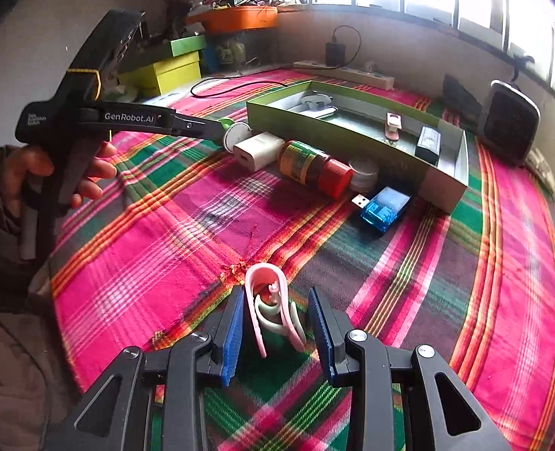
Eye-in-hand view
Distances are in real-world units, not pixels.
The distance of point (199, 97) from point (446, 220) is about 18.1 inches.
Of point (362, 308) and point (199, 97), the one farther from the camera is point (199, 97).
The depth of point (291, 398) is 3.5 inches.
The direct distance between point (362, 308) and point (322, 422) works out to 2.7 inches.
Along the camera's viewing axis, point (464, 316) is 4.2 inches out.
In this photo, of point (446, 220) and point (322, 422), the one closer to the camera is point (322, 422).
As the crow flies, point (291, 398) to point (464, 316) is 4.7 inches.
